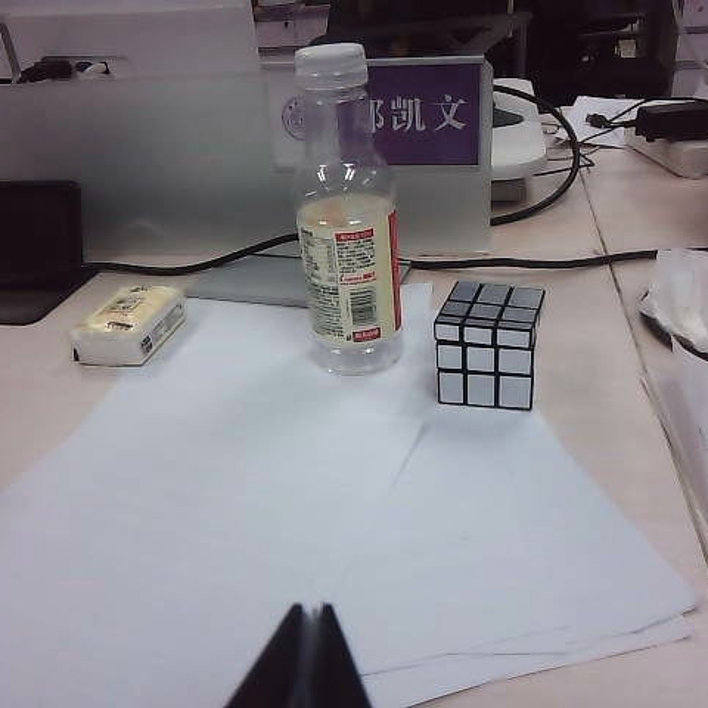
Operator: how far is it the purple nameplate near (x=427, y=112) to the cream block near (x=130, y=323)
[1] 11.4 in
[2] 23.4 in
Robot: 1
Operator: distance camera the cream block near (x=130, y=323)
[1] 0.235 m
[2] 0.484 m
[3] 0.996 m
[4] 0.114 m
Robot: 2
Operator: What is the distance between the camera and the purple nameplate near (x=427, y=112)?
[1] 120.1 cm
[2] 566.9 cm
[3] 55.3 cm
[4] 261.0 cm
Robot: 3
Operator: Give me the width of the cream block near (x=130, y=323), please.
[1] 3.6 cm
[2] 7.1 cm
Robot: 2
